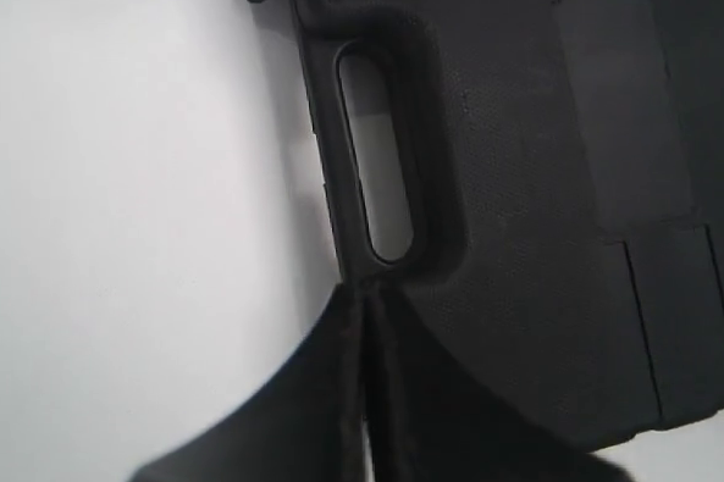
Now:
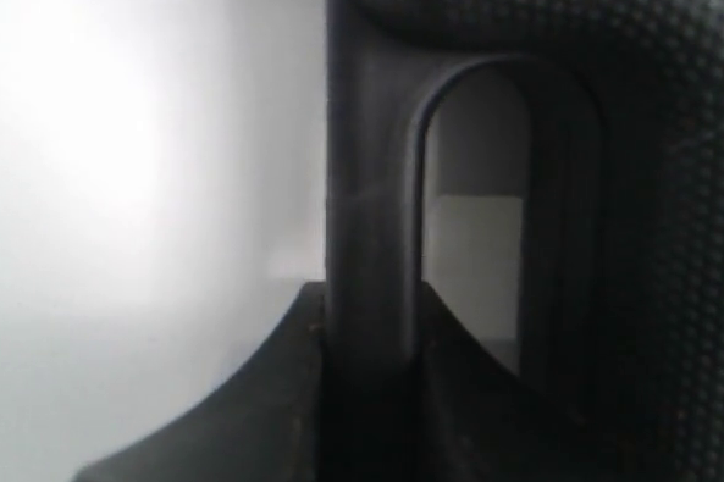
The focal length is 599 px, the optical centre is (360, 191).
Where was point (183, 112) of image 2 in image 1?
[178, 87]
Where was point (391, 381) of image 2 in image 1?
moved
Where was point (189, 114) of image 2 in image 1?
[180, 88]
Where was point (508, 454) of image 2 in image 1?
on the gripper
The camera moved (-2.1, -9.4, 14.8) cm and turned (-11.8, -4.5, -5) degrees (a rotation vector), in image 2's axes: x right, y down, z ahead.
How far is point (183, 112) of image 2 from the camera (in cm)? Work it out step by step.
In image 1: (178, 87)
Lens distortion: small
With the camera's turn undone = (178, 87) rotated by (11.8, 4.5, 5) degrees = (234, -58)
Shift in y = -58 - 112 = -170 px
Pixels from centre = -58 - 191 = -249 px
Depth = (focal length · move down - pixels from centre · move ahead) / shift = (599 · (-9.4) - (-249) · 14.8) / (-170) = (-5630.6 - (-3685.2)) / (-170) = -1945.4 / (-170) = 11.4 cm
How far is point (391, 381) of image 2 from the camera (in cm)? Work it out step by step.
In image 1: it moved, so can't triangulate
Estimated depth ≈ 8.7 cm
